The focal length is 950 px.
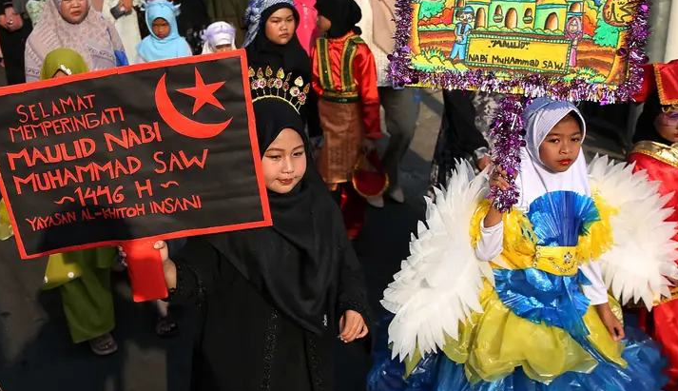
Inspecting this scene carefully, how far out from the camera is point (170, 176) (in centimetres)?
318

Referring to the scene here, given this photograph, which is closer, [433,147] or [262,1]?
[262,1]

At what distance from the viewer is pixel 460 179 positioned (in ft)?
12.5

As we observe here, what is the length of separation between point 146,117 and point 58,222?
489 mm

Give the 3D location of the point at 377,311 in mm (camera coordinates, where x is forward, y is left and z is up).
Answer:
(6024, -237, -733)

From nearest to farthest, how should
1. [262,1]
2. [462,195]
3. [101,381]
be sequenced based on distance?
[462,195] → [101,381] → [262,1]

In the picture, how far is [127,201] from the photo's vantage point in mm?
3202

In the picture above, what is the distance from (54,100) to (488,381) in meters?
1.88

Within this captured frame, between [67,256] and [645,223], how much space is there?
2.94 metres

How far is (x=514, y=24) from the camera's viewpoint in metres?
4.26

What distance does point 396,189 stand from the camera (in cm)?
766

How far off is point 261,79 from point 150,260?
51.2 inches

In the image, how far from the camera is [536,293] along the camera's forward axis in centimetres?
360

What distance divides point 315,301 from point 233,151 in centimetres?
59

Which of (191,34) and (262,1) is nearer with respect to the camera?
(262,1)

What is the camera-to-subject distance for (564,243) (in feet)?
11.9

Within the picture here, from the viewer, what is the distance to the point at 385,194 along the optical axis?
7656 mm

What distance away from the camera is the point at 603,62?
4.10 meters

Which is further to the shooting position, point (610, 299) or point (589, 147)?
point (589, 147)

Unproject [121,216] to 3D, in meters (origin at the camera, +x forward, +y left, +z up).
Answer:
(3.22, 0.75, -0.07)

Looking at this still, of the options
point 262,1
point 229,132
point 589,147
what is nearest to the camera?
point 229,132

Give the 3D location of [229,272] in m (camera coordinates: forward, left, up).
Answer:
(3.30, 0.38, -0.27)

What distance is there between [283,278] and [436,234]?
0.75 m
